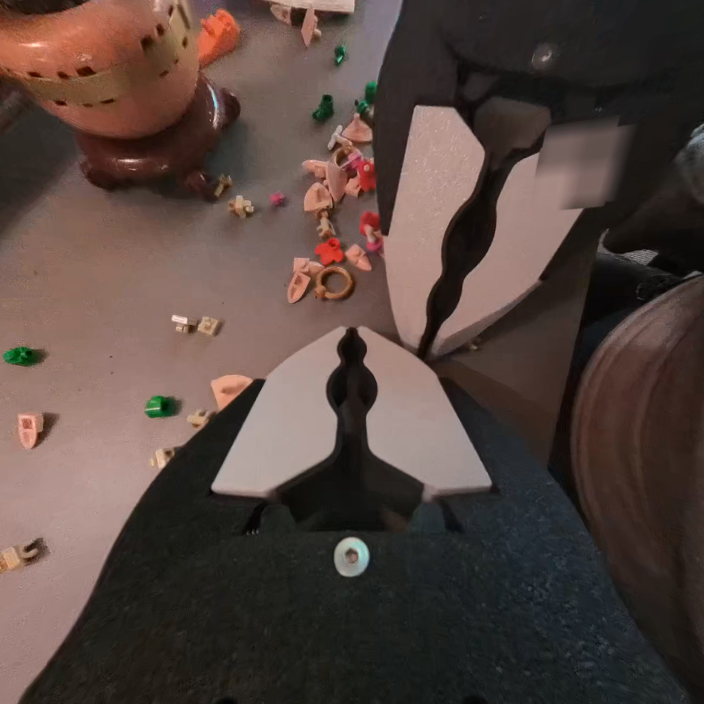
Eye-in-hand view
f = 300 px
<question>whats closer to the camera the grey table seen at <95, 266> or the spot at pixel <171, 2>
Answer in a sentence.</question>
<answer>The spot at pixel <171, 2> is the nearer one.</answer>
<question>whats closer to the camera the spot at pixel <208, 333> or the spot at pixel <286, 394>
Answer in a sentence.</question>
<answer>The spot at pixel <286, 394> is the nearer one.</answer>
<question>whats closer to the camera the spot at pixel <597, 537> or the spot at pixel <128, 12>
Answer in a sentence.</question>
<answer>The spot at pixel <128, 12> is the nearer one.</answer>
<question>whats closer to the camera the brown stand seen at <147, 156> or the spot at pixel <219, 470>
Answer in a sentence.</question>
<answer>The spot at pixel <219, 470> is the nearer one.</answer>
<question>What is the distance between the camera and the spot at pixel <536, 419>? Tell me briefly.</question>
<answer>13.4 centimetres.</answer>
